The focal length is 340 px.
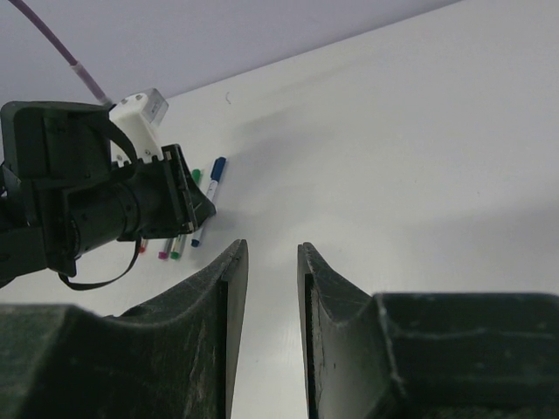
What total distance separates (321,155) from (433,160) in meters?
0.13

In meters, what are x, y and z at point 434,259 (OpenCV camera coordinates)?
(0.139, 0.050, 0.321)

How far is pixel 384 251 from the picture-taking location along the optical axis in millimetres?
345

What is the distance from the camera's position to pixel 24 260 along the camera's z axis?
24.2 centimetres

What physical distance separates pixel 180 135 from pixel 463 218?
46.1 cm

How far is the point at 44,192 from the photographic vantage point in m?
0.25

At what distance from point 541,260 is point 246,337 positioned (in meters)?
0.28

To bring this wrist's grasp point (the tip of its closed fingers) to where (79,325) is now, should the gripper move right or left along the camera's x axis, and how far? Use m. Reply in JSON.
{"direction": "left", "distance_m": 0.019}

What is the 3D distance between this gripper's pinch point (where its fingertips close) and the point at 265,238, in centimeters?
26.3

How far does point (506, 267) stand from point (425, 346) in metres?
0.32

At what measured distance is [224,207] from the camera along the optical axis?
46.4cm

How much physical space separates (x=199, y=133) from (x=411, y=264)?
402mm

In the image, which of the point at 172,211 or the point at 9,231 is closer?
the point at 9,231

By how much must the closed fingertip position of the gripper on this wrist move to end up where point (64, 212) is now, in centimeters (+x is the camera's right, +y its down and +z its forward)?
(-16.6, -1.3, 11.0)

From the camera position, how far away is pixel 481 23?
447 millimetres

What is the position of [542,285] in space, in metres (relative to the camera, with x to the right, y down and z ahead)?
(0.210, 0.064, 0.278)

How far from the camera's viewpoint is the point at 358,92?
473 mm

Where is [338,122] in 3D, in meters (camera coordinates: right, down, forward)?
(0.070, -0.113, 0.459)

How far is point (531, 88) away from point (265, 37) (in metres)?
0.38

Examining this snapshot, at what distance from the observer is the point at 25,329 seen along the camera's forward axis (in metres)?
0.03

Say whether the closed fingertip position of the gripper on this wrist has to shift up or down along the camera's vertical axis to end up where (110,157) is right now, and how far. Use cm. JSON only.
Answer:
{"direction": "up", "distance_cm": 5.8}

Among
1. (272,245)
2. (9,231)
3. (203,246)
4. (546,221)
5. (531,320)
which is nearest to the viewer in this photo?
(531,320)

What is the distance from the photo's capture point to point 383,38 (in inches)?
19.99

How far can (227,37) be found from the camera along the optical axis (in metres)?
0.56

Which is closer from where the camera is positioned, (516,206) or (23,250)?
(23,250)

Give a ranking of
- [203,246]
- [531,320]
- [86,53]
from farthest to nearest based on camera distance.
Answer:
1. [86,53]
2. [203,246]
3. [531,320]
